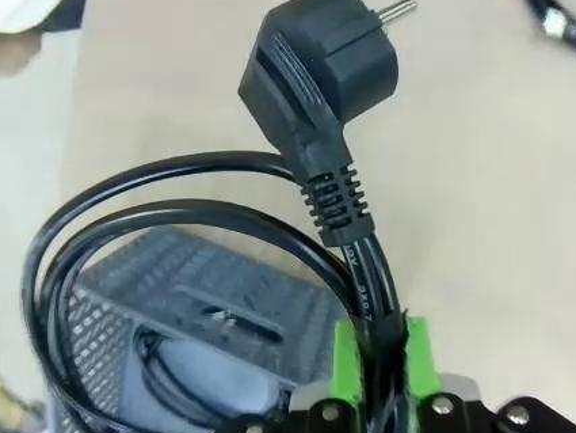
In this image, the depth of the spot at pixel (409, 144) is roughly 325 millimetres.
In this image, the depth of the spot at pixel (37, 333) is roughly 187 millimetres.
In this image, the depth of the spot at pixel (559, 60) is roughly 278 millimetres.
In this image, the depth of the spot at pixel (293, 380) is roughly 268 millimetres.
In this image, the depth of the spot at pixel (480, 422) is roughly 96 millimetres.
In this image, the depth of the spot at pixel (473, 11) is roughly 282 millimetres.
